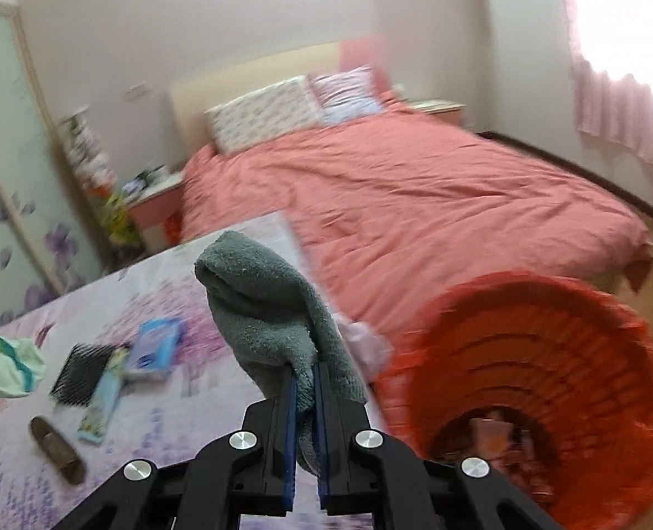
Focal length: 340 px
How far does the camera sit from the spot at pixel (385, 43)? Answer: roughly 213.3 cm
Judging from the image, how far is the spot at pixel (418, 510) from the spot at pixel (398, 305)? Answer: roughly 63.4 cm
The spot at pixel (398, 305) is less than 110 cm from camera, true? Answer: yep
